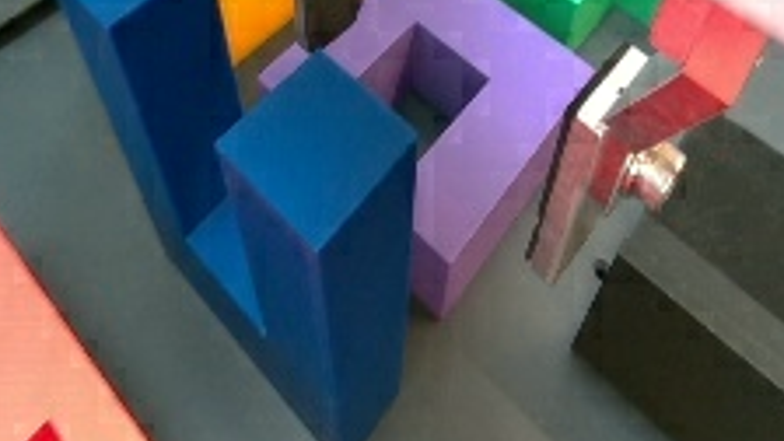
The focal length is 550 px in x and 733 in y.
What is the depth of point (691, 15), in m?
0.095
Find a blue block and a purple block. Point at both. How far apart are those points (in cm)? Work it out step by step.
Blue block: at (320, 176), depth ≈ 10.9 cm
Purple block: at (421, 26), depth ≈ 23.8 cm
Gap across the image ≈ 6.4 cm
Depth gap = 23.8 - 10.9 = 12.9 cm
Straight-line distance = sqrt(gap across the image^2 + depth gap^2) = sqrt(6.4^2 + 12.9^2) = 14.4 cm
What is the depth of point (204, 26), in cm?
14.8
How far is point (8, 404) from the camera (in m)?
0.133
